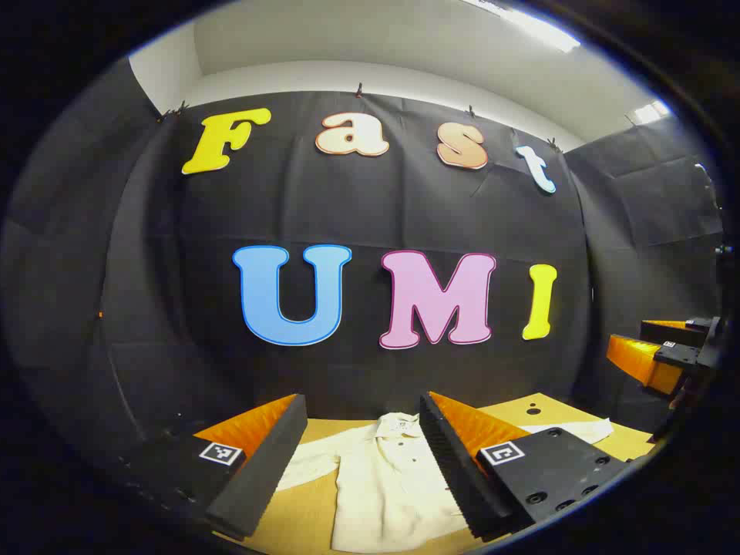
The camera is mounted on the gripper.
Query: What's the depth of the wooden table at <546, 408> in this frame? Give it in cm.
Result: ~57.2 cm.
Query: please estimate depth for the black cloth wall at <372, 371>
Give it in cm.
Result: ~65.9 cm.
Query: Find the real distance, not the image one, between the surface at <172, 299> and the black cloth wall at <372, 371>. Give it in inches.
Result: ~27.2 in.
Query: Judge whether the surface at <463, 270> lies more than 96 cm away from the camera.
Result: No.
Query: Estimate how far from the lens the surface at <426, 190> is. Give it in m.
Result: ~0.679 m.
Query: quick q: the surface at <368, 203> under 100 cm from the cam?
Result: Yes.
